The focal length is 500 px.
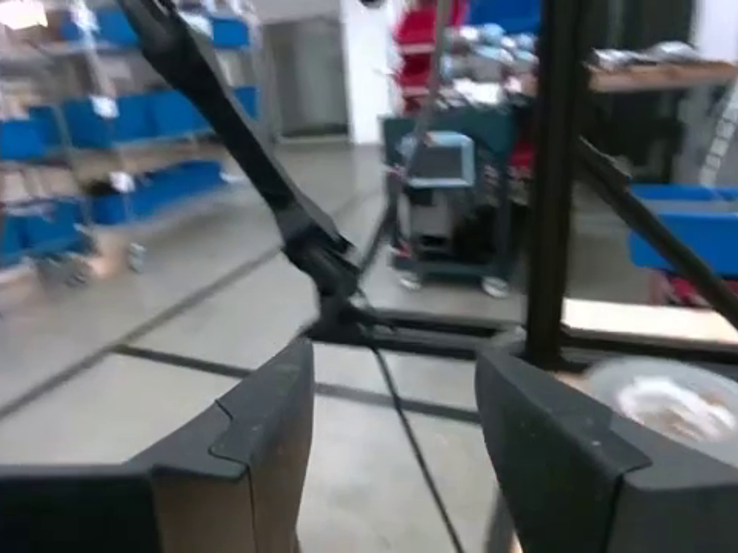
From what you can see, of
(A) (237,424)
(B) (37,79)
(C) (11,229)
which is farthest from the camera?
(B) (37,79)

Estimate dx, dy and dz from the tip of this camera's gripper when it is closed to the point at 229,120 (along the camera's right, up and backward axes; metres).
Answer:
(-0.149, 0.178, -0.393)

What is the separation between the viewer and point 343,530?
1.26m

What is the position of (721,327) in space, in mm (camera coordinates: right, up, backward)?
(395, -58, -568)

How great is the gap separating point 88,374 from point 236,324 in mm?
671

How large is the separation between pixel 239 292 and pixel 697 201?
2.17 metres

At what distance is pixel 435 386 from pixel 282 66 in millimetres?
4668

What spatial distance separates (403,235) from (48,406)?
5.825 feet

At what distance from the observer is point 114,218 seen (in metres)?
3.27

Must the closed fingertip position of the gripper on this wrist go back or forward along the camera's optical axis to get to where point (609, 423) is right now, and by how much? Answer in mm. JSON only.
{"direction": "back", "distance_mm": 38}

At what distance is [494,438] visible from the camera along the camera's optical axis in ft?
0.31

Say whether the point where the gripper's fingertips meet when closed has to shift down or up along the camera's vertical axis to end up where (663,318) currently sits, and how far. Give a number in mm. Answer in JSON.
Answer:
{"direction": "down", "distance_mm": 32}

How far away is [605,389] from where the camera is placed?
0.42 meters

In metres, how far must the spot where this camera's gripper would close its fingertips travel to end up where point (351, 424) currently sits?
1.61

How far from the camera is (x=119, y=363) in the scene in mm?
2143

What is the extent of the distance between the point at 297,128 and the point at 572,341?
5497 millimetres

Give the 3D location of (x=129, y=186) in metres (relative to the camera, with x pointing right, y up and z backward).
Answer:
(-1.615, 0.607, -3.288)

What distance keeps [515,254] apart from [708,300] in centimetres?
213.8

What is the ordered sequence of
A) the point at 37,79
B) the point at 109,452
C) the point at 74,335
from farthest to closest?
1. the point at 37,79
2. the point at 74,335
3. the point at 109,452

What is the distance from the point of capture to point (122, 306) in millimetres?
2726

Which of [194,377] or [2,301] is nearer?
[194,377]

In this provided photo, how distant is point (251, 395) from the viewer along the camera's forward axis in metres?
0.08

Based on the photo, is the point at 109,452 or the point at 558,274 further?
the point at 109,452

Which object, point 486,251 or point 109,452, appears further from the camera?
point 486,251

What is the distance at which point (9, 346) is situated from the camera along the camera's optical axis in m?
2.35

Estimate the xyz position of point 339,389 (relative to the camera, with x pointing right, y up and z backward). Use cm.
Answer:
(-11.3, -41.8, -183.7)

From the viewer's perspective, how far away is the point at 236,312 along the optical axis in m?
2.55
